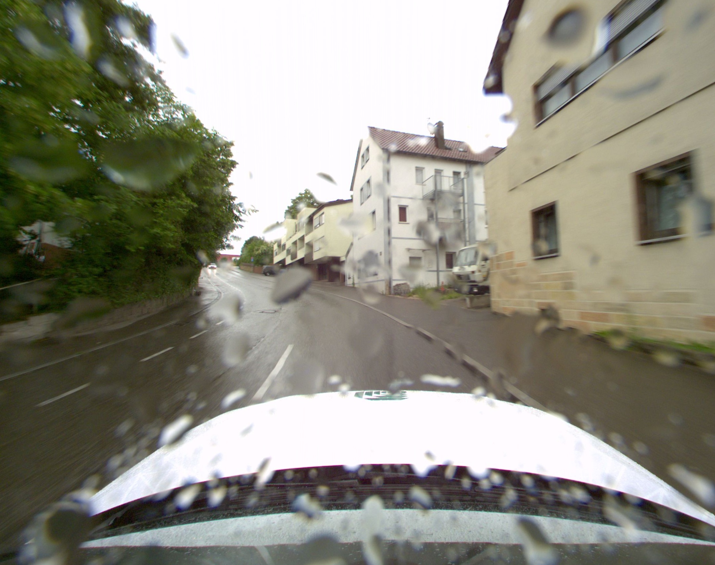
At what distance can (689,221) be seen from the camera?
4386 mm

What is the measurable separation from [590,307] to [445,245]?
1454 centimetres

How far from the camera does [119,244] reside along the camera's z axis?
976cm

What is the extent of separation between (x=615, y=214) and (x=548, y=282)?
212cm

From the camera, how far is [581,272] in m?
6.30

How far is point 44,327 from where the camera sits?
808 centimetres

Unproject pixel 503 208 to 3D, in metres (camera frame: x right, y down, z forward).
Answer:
(4.24, -2.12, 8.94)

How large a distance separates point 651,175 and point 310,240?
36922mm

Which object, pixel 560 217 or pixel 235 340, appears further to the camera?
pixel 235 340

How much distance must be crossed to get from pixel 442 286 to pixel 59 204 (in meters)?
15.0

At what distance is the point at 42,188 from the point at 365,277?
18344 mm

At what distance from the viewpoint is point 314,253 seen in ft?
126

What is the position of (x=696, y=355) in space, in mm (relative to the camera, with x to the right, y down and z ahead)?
(4607, 987, 4126)

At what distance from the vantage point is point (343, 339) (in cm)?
761

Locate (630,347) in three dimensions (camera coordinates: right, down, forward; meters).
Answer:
(4.49, 1.05, 5.04)

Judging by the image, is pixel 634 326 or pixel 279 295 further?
pixel 279 295

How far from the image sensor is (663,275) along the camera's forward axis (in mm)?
4770

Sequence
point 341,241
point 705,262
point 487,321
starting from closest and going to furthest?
point 705,262 < point 487,321 < point 341,241

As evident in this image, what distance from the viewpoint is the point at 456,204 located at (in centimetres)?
2067

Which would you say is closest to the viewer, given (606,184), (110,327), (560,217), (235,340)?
(606,184)

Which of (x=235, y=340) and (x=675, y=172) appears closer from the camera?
(x=675, y=172)

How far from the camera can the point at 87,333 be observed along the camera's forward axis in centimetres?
887

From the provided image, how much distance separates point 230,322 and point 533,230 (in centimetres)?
929
